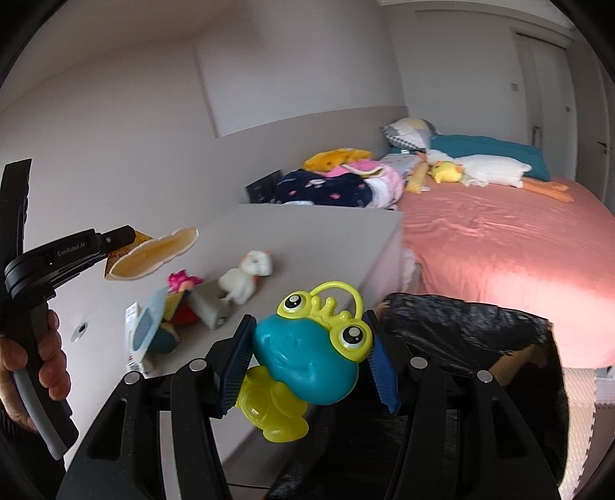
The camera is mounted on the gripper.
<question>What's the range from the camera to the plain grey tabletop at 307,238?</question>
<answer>About 41.2 centimetres.</answer>
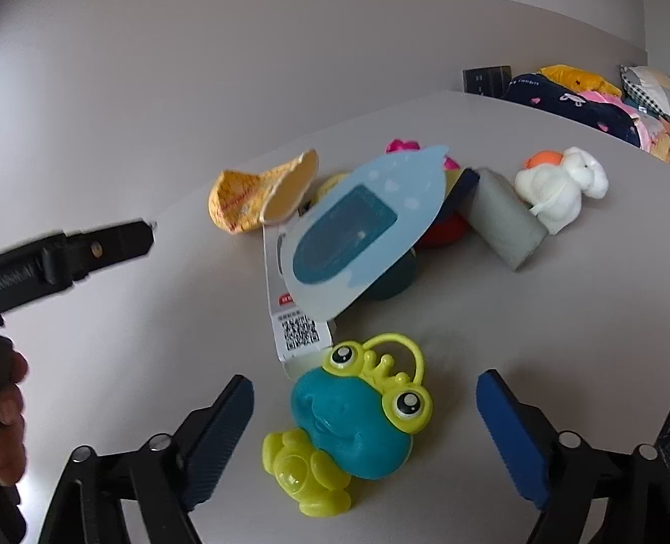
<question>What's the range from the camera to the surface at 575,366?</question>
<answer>About 11.0 centimetres.</answer>
